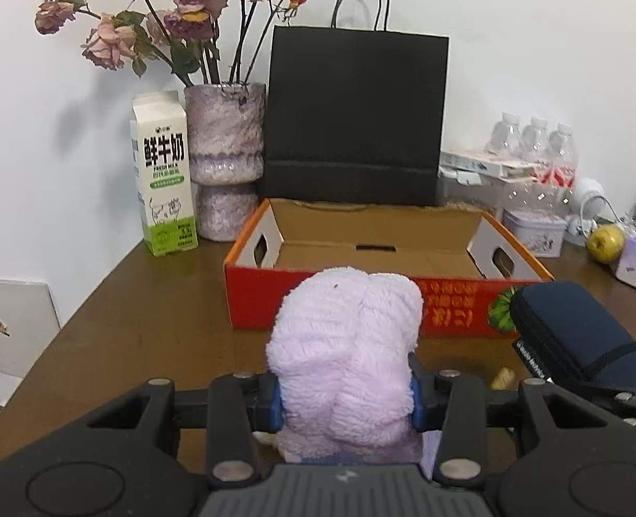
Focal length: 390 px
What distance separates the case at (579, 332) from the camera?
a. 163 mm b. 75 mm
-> a
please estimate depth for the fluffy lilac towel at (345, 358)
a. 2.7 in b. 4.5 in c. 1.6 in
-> b
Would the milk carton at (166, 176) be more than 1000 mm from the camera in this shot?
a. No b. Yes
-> a
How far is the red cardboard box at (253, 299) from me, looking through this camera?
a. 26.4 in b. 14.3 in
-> b
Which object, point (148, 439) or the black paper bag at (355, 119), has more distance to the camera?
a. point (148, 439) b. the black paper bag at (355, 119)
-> b
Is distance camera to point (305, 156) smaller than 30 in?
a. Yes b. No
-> a
